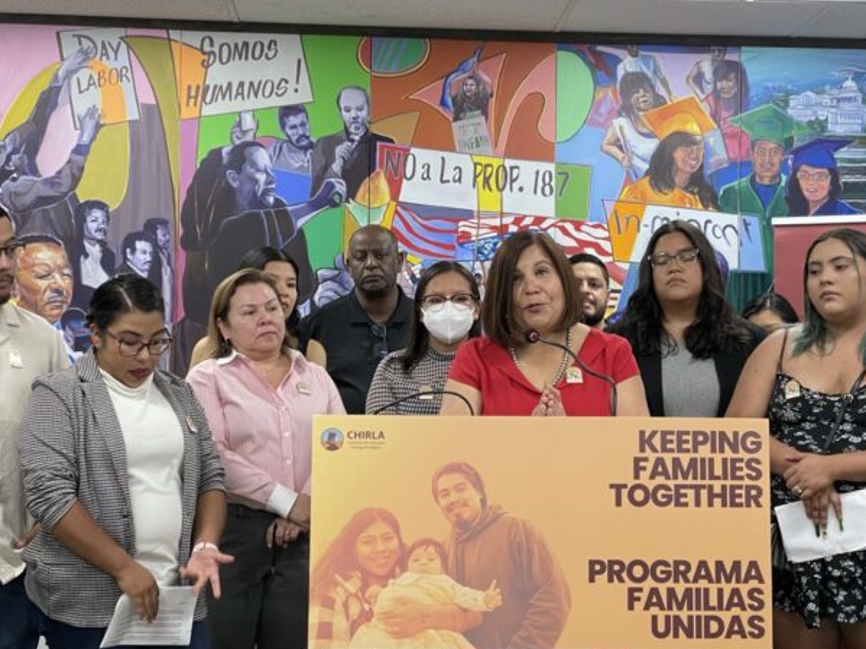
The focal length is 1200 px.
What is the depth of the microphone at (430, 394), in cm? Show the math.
Edge pixels: (367, 413), (475, 412)
True span parallel to the image plane: about 25.4 cm
Apparent span = sqrt((475 - 367)^2 + (413 - 412)^2) = 108 px
Depth = focal length * true span / apparent span = 1200 * 25.4 / 108 = 282.2 cm
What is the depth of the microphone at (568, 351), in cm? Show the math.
Edge pixels: (527, 330), (617, 406)
True span parallel to the image plane: about 27.3 cm
Apparent span = sqrt((617 - 527)^2 + (406 - 330)^2) = 118 px
Depth = focal length * true span / apparent span = 1200 * 27.3 / 118 = 277.6 cm
